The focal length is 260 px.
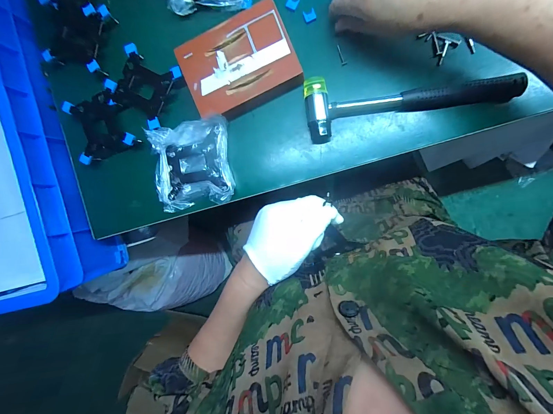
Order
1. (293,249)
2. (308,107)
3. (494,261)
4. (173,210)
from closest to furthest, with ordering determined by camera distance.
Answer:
(494,261), (293,249), (308,107), (173,210)

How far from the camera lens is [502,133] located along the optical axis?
26.77 inches

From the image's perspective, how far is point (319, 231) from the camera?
0.287m

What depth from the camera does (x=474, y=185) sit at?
1028 millimetres

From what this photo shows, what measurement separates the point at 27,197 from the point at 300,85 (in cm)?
39.0

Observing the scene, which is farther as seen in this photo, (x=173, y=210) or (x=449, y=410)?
(x=173, y=210)

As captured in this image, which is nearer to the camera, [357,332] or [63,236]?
[357,332]

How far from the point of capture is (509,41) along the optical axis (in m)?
0.225

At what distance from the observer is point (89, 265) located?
1.351 feet

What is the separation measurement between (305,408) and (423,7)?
339mm

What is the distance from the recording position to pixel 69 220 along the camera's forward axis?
0.396 meters

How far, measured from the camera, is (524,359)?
0.489 feet

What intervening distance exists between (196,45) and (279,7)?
11.8 centimetres

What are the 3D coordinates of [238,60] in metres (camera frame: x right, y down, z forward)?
(-0.047, -0.183, 0.326)

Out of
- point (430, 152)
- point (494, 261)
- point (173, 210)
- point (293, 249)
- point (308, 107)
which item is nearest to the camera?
point (494, 261)

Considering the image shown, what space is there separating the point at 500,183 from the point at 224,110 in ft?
3.707

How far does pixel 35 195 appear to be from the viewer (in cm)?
35.5

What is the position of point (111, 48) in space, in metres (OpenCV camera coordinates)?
(-0.239, -0.230, 0.380)

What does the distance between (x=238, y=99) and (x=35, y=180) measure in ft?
0.996

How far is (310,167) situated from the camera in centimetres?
35.1

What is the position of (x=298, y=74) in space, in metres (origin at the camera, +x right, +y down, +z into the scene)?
(0.026, -0.162, 0.321)

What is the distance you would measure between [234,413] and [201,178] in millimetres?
262

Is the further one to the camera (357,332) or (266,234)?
(266,234)
